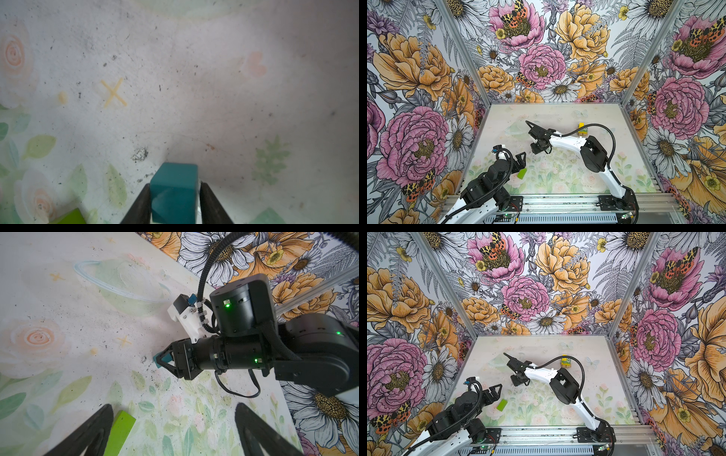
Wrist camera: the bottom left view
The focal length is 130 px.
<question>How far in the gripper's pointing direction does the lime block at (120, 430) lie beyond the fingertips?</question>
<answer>2.4 in</answer>
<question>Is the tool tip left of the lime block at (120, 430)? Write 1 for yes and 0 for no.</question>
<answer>0</answer>
